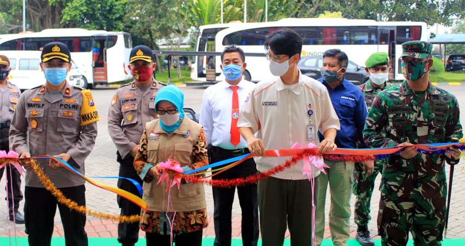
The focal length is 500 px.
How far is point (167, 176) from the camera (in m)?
3.53
